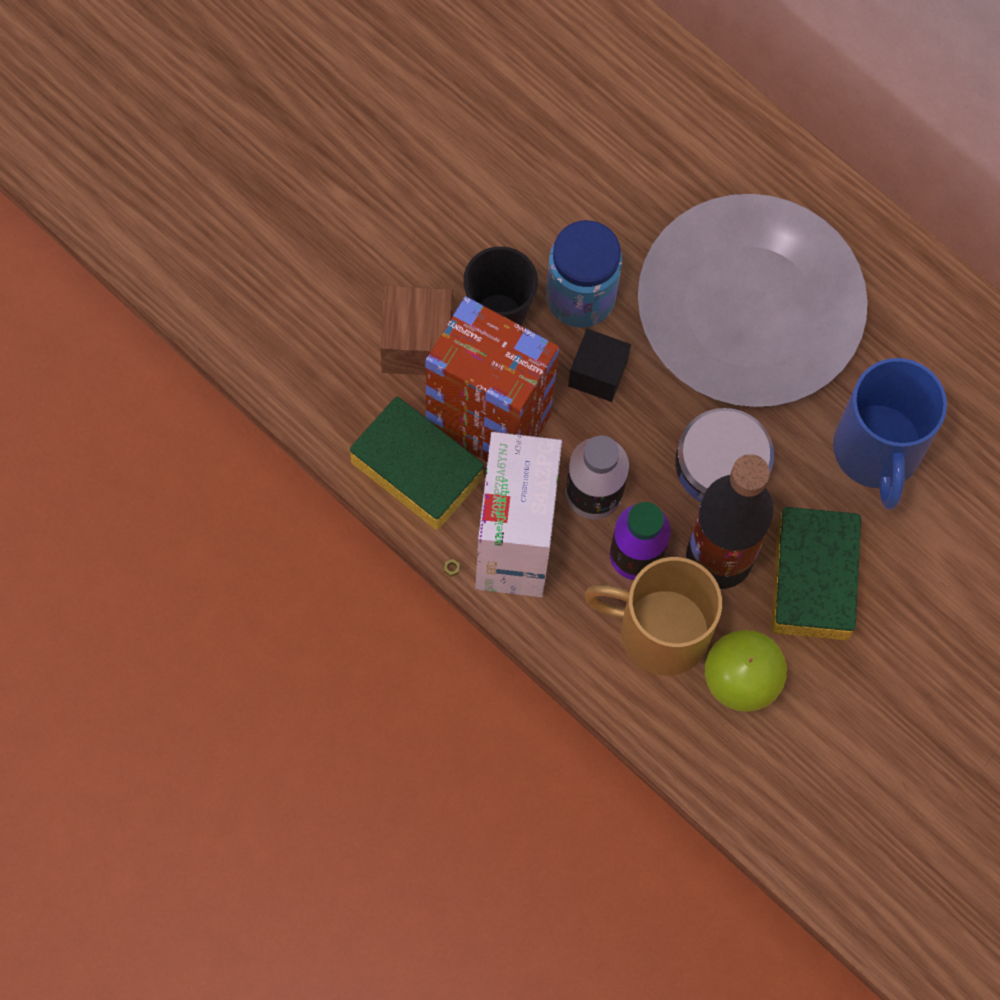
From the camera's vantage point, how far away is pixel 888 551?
224.1cm

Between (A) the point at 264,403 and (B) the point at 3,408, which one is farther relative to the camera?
(B) the point at 3,408

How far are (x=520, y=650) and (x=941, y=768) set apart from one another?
37.7 cm

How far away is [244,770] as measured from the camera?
3048 millimetres

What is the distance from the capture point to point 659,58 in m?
2.388

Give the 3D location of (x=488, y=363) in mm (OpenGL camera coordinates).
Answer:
(-10, 113, -2103)

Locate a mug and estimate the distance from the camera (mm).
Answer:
[894, 416], 2277 mm

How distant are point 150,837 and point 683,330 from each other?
108.4 cm

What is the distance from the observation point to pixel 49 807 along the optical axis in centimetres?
302.8

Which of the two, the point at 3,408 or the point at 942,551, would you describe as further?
the point at 3,408

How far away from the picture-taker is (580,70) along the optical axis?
238.2cm

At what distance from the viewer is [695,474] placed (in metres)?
2.222

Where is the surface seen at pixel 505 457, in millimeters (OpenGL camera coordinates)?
(5, 35, -2101)

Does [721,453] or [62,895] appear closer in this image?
[721,453]

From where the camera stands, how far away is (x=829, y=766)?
2.179 meters

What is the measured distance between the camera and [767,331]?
2.299 meters

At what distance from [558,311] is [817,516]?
29.8 cm

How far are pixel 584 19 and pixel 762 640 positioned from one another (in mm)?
641

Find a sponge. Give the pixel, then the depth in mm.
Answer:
[417,462], 2217 mm
